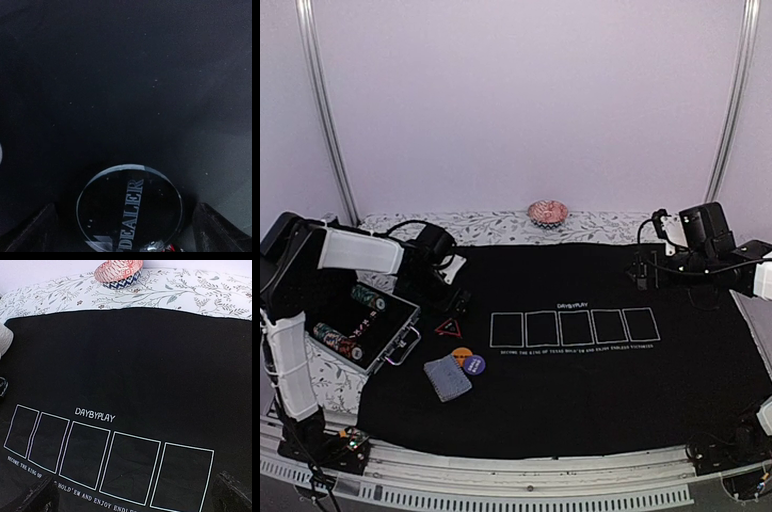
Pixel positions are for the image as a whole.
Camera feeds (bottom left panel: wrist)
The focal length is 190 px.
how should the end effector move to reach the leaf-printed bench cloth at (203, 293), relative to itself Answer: 0.152 m right, 0.129 m up and 0.338 m forward.
